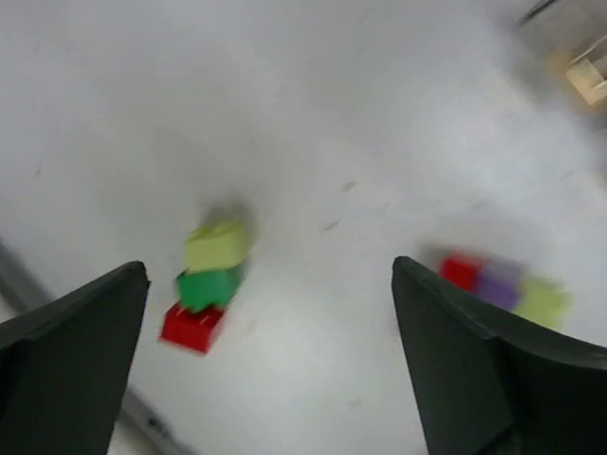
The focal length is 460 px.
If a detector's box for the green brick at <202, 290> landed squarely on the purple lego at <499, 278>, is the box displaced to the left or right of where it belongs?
right

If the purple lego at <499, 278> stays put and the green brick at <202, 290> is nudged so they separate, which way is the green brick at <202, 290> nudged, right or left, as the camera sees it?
left

